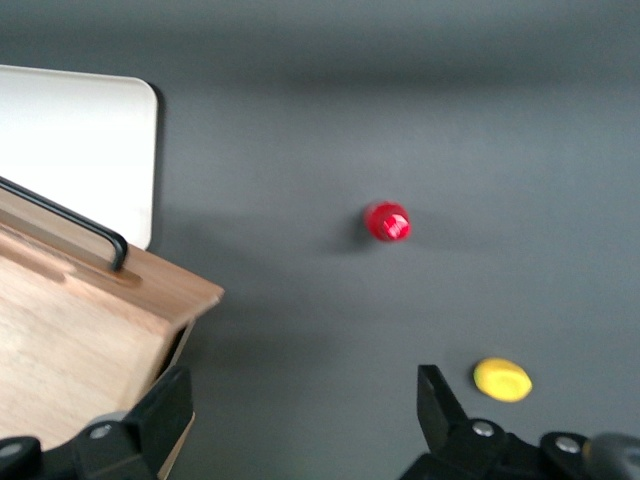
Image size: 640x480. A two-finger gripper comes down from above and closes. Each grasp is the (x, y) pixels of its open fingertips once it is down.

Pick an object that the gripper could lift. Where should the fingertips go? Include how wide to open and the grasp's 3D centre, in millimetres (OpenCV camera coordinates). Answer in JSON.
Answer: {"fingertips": [[362, 241], [422, 209]], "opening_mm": 79, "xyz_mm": [80, -17, 454]}

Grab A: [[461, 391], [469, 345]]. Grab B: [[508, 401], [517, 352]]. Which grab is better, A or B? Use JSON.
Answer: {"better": "B", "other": "misses"}

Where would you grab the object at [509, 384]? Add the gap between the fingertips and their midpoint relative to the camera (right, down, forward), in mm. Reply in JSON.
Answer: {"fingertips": [[470, 387], [524, 366]], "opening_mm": 89, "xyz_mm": [272, 215, 603]}

